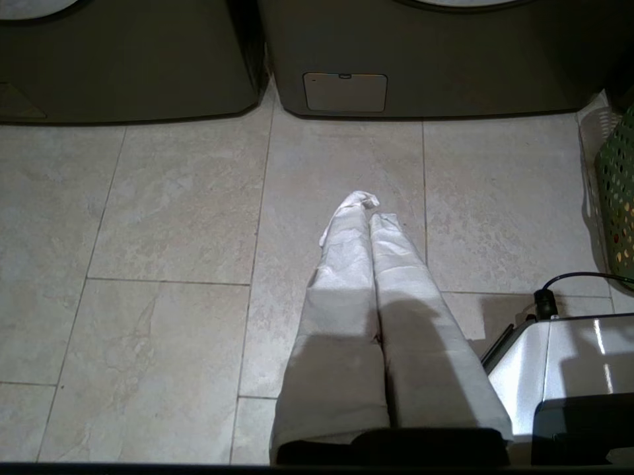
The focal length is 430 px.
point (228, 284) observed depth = 900 mm.
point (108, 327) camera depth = 893 mm.
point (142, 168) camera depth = 1027 mm.
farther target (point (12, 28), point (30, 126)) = Point (30, 126).
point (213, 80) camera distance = 916 mm.
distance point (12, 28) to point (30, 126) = 367 mm.
